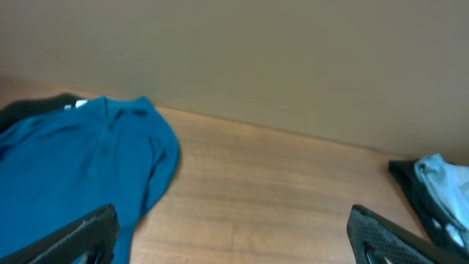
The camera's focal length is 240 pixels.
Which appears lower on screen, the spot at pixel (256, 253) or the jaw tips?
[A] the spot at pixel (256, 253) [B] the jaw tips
[A] the spot at pixel (256, 253)
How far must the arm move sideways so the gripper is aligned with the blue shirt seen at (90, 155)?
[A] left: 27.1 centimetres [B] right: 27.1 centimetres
[A] left: 27.1 centimetres
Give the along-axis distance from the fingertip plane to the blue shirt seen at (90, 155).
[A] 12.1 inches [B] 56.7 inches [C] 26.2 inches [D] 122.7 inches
[A] 12.1 inches
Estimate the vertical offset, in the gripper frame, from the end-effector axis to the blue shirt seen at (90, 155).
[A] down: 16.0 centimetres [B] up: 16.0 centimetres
[A] down: 16.0 centimetres
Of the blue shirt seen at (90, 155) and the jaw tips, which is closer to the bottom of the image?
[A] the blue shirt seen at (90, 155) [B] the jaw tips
[B] the jaw tips
